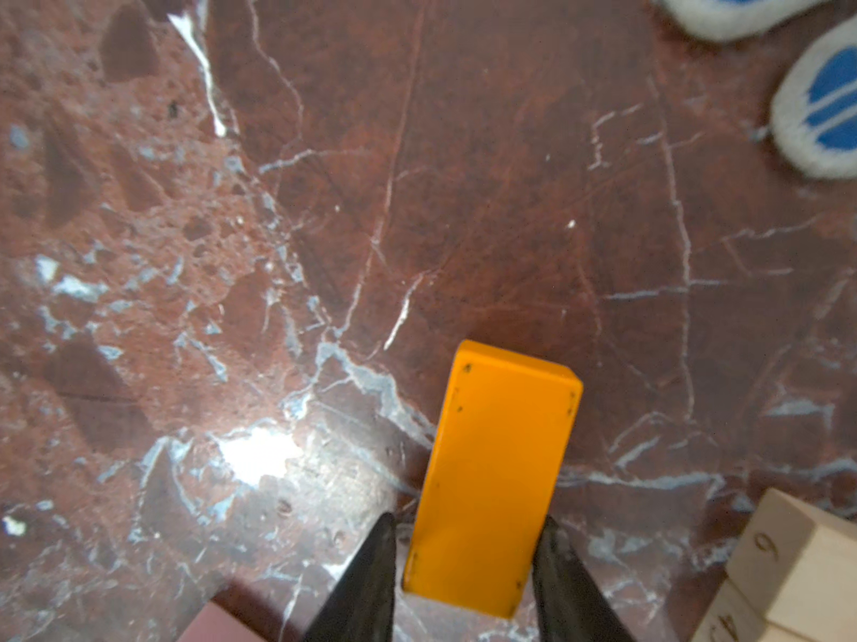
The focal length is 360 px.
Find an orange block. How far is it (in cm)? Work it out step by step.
Position in the image: (511, 395)
Endpoints: (455, 605), (523, 355)
Apparent span = sqrt((523 - 455)**2 + (605 - 355)**2) = 259 px
Actual span ~ 5.8 cm
Distance = focal length * actual span / apparent span = 360 * 5.8 / 259 = 8.1 cm
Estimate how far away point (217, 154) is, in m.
0.09
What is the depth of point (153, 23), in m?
0.09
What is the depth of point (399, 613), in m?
0.10
